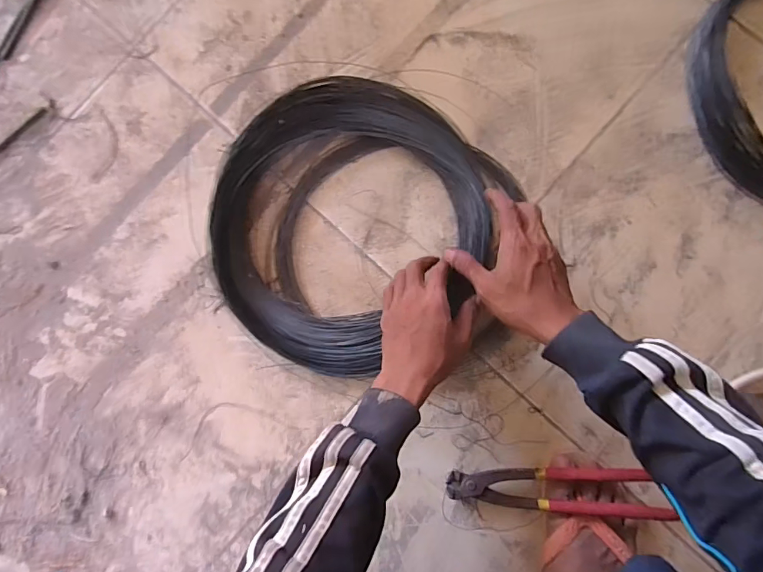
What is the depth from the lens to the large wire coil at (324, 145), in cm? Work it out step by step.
Edges: (240, 322), (445, 117)
True span across the view ≈ 32.4 cm
Span in the image = √((445 - 240)² + (322 - 117)²) = 290 px
Focal length ≈ 440 px
Depth = focal length · true span / span in the image = 440 · 32.4 / 290 = 49.2 cm
